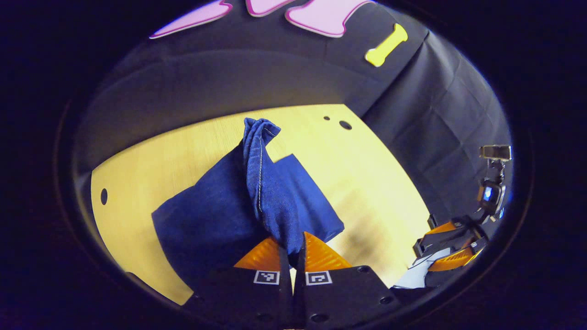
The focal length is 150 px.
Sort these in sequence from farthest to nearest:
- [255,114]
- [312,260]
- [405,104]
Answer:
[405,104]
[255,114]
[312,260]

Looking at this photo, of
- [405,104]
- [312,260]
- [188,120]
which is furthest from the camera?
[405,104]

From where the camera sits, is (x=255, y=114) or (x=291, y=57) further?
(x=255, y=114)

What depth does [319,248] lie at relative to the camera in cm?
9.8

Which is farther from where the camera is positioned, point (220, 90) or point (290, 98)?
point (290, 98)

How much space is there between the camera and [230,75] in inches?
7.74

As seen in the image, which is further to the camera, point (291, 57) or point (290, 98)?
point (290, 98)

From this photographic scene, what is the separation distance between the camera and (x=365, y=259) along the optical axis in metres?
0.26

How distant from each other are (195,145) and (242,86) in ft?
0.57

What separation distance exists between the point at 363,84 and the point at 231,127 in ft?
1.61

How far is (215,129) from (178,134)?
0.326 feet

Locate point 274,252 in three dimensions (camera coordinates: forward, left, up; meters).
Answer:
(0.091, 0.014, -0.071)

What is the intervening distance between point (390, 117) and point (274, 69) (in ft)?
2.44

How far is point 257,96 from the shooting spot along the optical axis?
30.2cm

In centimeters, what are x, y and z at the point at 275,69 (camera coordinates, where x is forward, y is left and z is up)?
(23.2, 3.6, 22.5)

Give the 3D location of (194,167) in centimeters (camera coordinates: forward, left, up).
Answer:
(24.8, 20.0, 0.3)

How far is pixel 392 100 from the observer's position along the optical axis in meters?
0.58

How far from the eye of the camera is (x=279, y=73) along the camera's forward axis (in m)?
0.25

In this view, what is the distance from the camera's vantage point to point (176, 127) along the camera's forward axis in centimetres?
25.1

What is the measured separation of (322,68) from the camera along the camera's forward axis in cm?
27.1

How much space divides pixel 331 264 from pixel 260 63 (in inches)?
12.77

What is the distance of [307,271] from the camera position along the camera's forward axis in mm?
66
